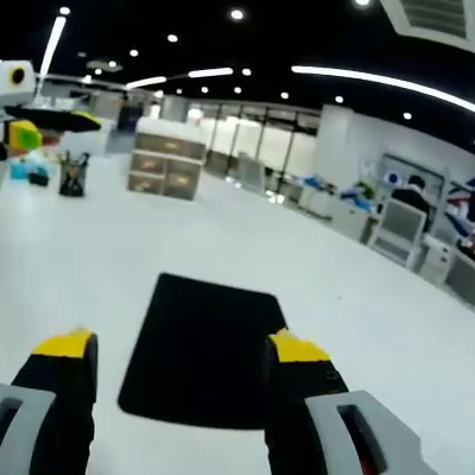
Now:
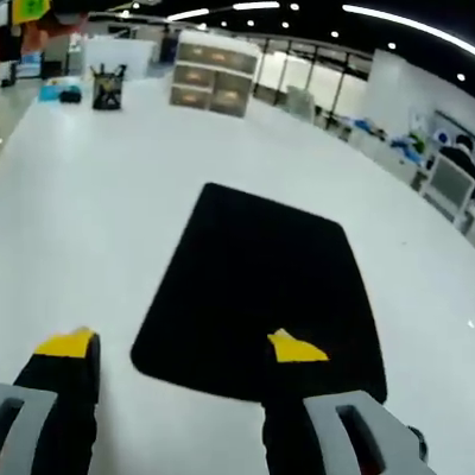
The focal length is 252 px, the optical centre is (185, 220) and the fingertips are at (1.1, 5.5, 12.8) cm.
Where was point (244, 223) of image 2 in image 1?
[192, 308]
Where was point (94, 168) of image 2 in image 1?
[68, 260]
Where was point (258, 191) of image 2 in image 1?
[204, 277]
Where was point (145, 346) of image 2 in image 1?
[127, 396]
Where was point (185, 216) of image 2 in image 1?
[144, 308]
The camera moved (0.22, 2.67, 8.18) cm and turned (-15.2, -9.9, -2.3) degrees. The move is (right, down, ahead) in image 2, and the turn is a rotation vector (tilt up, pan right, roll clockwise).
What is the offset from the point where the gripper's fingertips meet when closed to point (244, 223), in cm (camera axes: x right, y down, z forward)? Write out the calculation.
Match in image 1: (192, 308)
Lens distortion: too large to triangulate
Depth by eye ≈ 27.0 cm
Right of the camera = (x − centre x) × depth / focal length = (244 − 185) × 27.0 / 252 = 6.3 cm
Down from the camera = (y − centre y) × depth / focal length = (223 − 220) × 27.0 / 252 = 0.3 cm
Offset = (right, down, depth) − fingertips = (6.3, 0.3, 27.0) − (1.1, 5.5, 12.8) = (5.2, -5.2, 14.2) cm
Is that point where the fingertips would close? no
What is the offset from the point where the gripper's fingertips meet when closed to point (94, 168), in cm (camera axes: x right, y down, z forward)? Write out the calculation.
Match in image 1: (68, 260)
Lens distortion: too large to triangulate
Depth by eye ≈ 32.2 cm
Right of the camera ≈ -12.4 cm
Down from the camera ≈ -7.2 cm
Offset = (right, down, depth) − fingertips = (-12.4, -7.2, 32.2) − (1.1, 5.5, 12.8) = (-13.5, -12.7, 19.4) cm
Is that point where the fingertips would close? no
